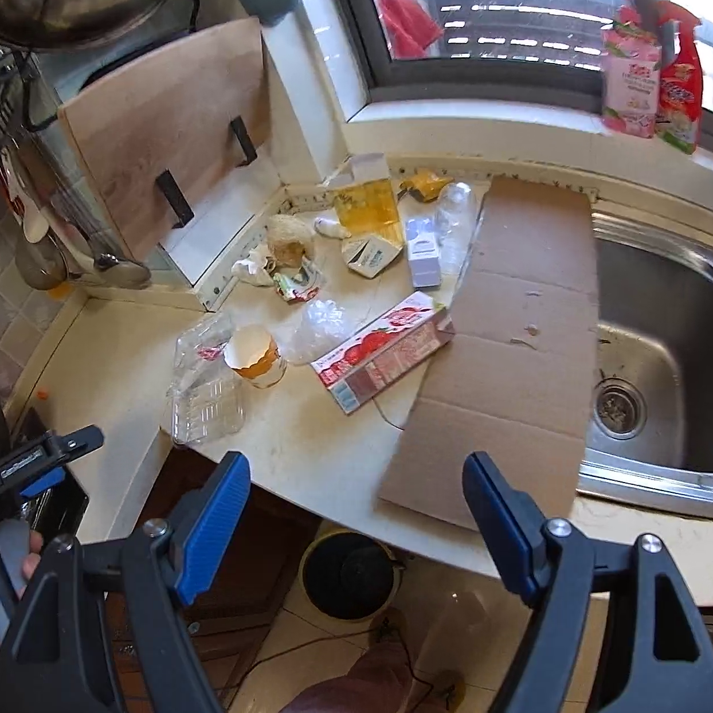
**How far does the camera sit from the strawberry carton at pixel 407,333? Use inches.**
approx. 12.3 in

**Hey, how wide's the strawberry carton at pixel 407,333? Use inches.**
approx. 2.3 in

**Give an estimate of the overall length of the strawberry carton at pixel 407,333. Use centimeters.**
approx. 13.3 cm

